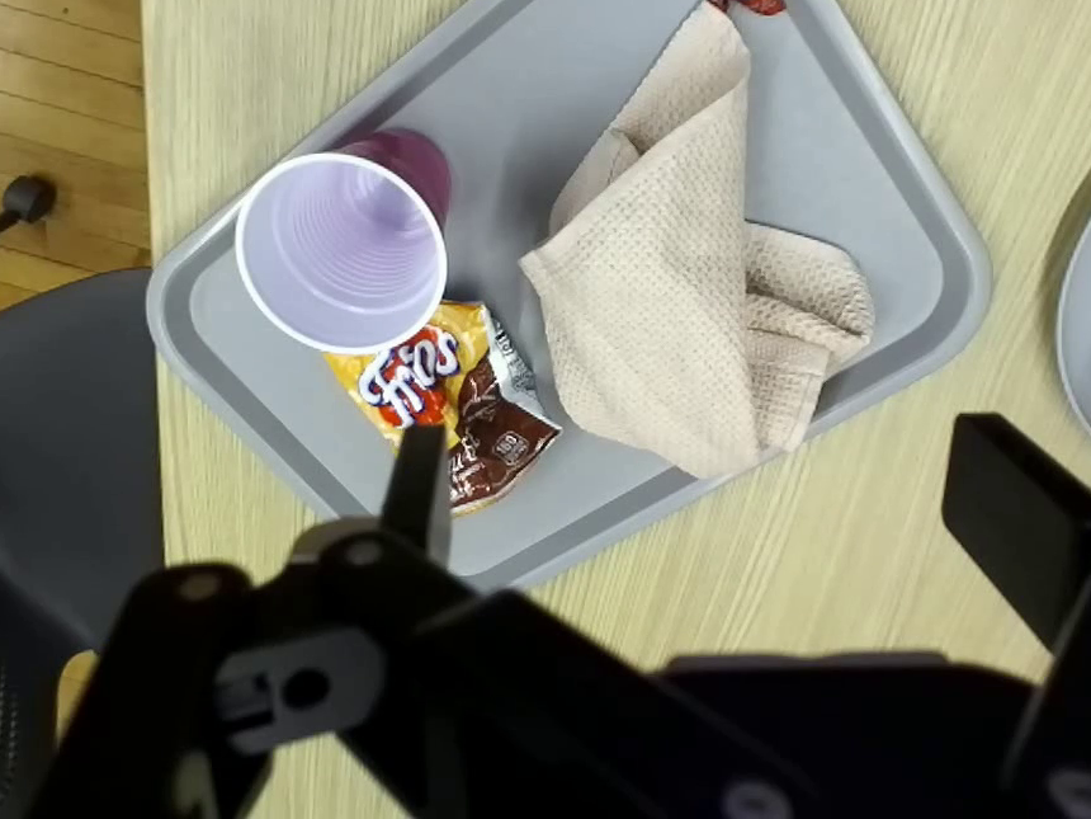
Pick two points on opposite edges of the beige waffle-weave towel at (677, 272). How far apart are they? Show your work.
Real span ≈ 18.6 cm
Endpoints: (606, 131), (768, 451)
Span in pixels = sqrt((768 - 606)^2 + (451 - 131)^2) = 359 px
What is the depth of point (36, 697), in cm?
101.5
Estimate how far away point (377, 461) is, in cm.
59.1
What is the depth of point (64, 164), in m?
1.31
